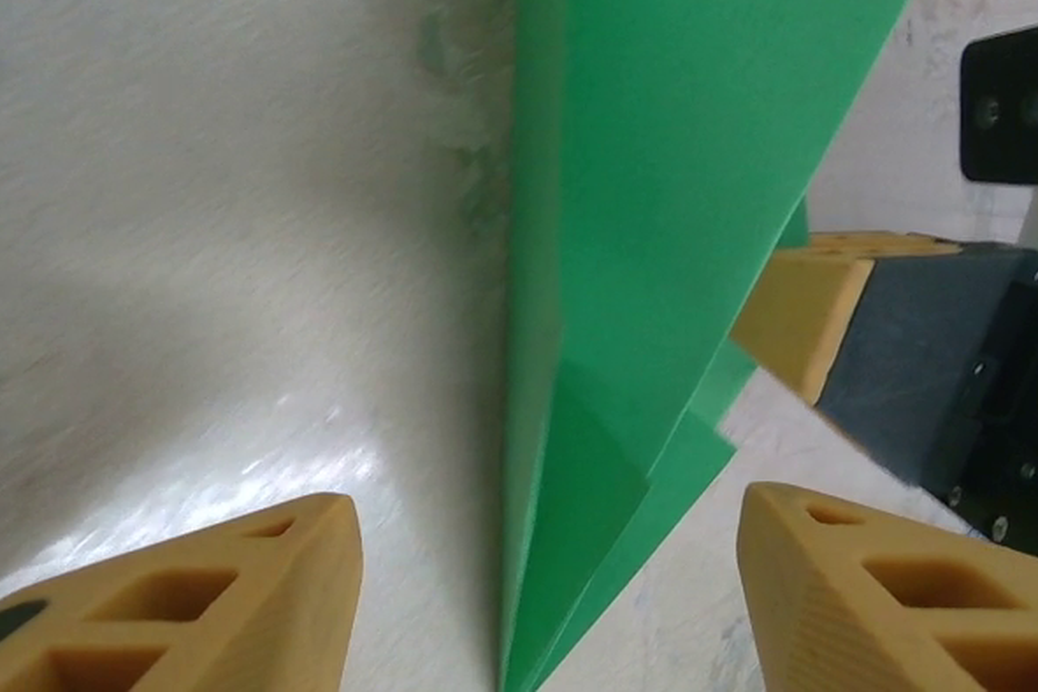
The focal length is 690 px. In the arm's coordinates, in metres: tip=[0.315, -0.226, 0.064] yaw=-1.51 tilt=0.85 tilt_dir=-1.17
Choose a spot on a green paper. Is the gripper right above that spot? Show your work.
Green paper: pixel (710, 7)
Spot straight below the gripper: (354, 416)
Gap right in the picture ≈ 0.045 m
Gap up in the picture ≈ 0.072 m
Picture right, in the arm's axes = (cos(yaw), sin(yaw)) = (cos(-1.51), sin(-1.51)) = (0.061, -0.998)
Picture up, in the arm's axes = (-sin(yaw), cos(yaw)) = (0.998, 0.061)
Move = gap right × picture right + gap up × picture up = 0.045 × (0.061, -0.998) + 0.072 × (0.998, 0.061) = (0.075, -0.041) m
New position = tip + move = (0.315, -0.226) + (0.075, -0.041) = (0.390, -0.267) m
Distance to move = √(0.075² + (-0.041)²) = 0.085 m
Lined up (within 0.02 m)? 0.085 ≥ 0.02, so no
